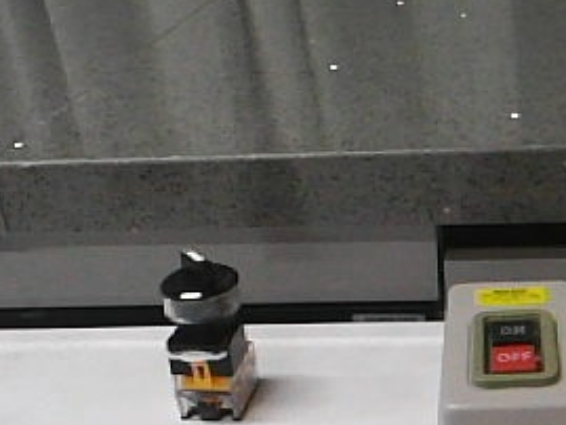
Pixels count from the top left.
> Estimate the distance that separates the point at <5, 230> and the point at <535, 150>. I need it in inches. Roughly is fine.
11 inches
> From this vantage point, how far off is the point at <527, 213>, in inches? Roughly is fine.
19 inches
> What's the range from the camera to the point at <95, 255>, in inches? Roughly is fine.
22 inches
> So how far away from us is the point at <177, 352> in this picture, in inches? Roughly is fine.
18 inches
